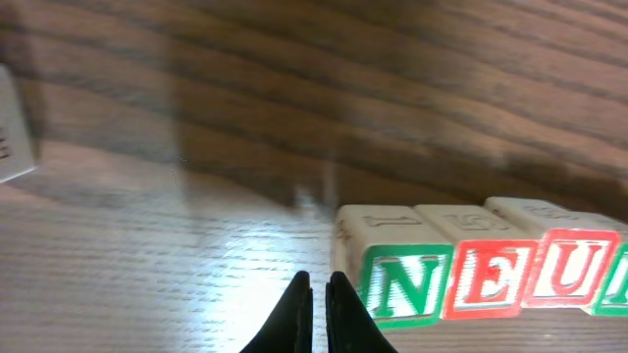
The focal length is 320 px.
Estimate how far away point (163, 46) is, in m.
0.093
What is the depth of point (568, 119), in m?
0.125
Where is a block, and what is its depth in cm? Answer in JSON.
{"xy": [393, 254], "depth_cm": 9.1}
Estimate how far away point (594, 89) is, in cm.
12.3
